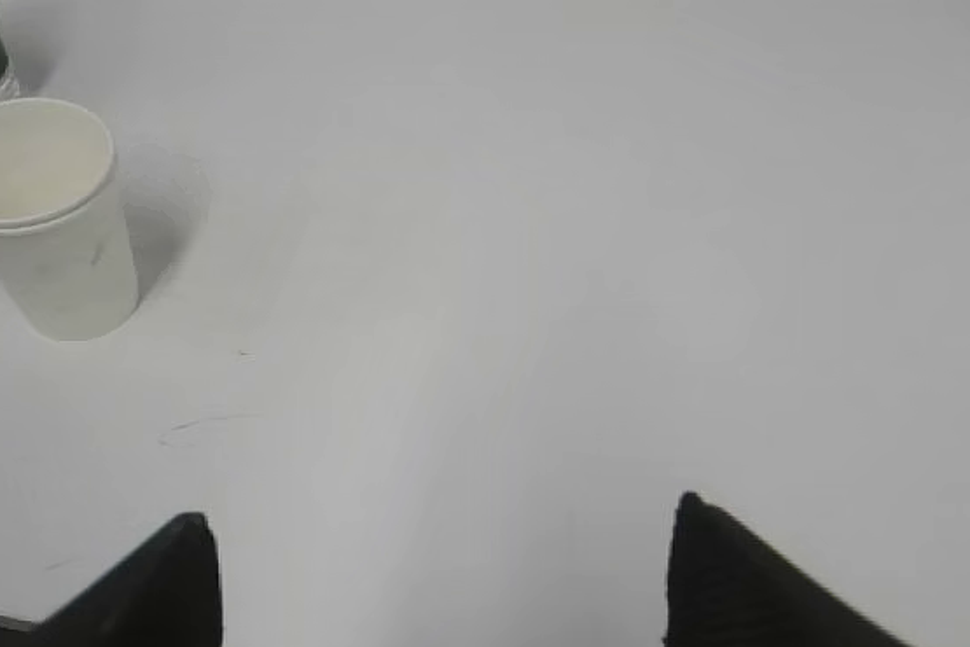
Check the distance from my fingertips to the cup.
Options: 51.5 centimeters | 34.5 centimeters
34.5 centimeters
